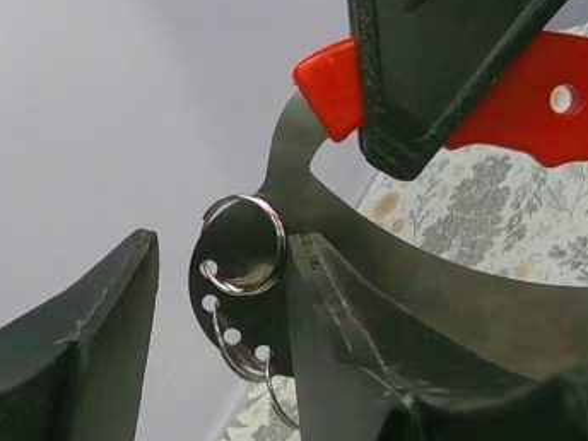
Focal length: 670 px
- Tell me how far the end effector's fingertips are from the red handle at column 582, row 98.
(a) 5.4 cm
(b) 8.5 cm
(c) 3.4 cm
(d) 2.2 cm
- b
